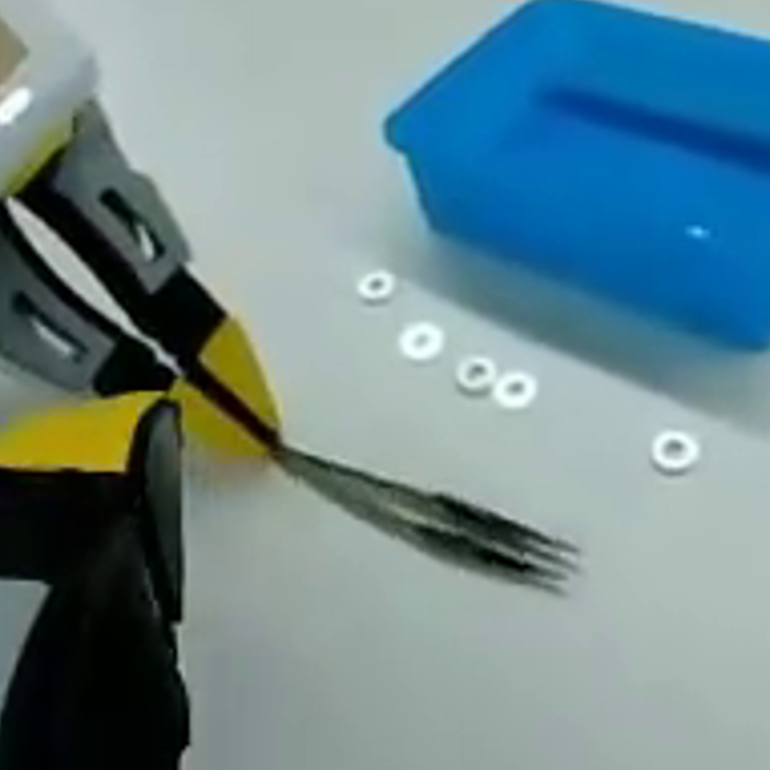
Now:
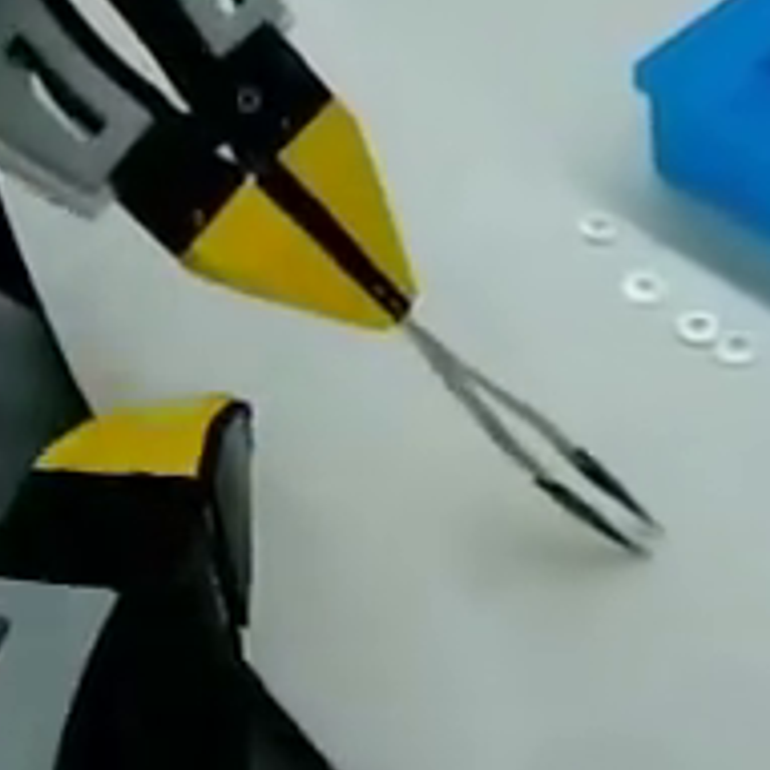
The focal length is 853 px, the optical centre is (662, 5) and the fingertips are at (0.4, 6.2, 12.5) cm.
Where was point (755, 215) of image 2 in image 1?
[526, 255]
